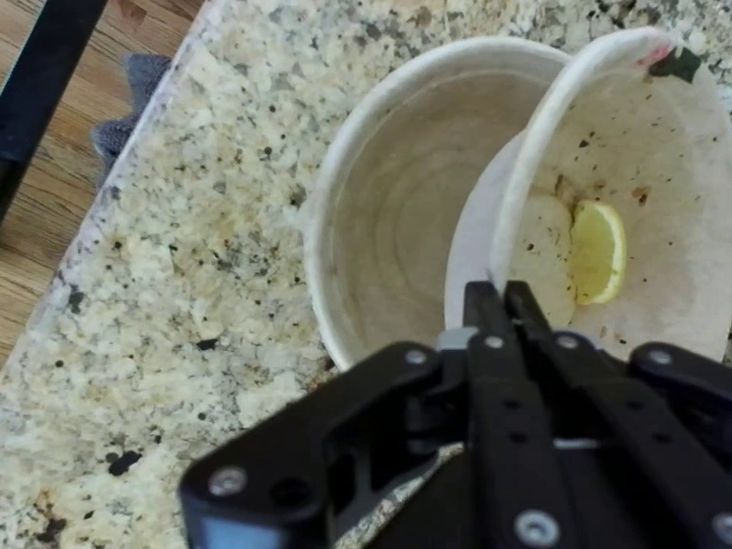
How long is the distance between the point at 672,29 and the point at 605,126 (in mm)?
192

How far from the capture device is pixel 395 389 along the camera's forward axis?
110 mm

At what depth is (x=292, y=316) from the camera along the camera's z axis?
325 millimetres

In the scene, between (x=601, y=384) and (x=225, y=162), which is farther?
(x=225, y=162)

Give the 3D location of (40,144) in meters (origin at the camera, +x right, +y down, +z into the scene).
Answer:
(-0.624, -0.251, 1.118)

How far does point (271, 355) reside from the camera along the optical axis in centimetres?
32.6

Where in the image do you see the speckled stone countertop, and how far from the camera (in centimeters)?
[228,320], 31.6 centimeters

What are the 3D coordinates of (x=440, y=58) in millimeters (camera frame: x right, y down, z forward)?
(31, -90, 233)

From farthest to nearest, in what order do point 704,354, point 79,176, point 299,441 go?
point 79,176 > point 704,354 > point 299,441

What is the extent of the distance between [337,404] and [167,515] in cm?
3.5

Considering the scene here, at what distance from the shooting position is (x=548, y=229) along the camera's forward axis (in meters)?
0.244

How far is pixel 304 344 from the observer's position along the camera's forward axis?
33.0 cm

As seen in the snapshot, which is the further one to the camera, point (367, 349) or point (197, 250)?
point (197, 250)

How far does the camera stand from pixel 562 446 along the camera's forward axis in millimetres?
95

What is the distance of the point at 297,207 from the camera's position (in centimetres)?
31.6

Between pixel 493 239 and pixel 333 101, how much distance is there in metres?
0.178

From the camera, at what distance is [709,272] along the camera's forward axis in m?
0.237

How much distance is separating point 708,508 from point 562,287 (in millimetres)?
185
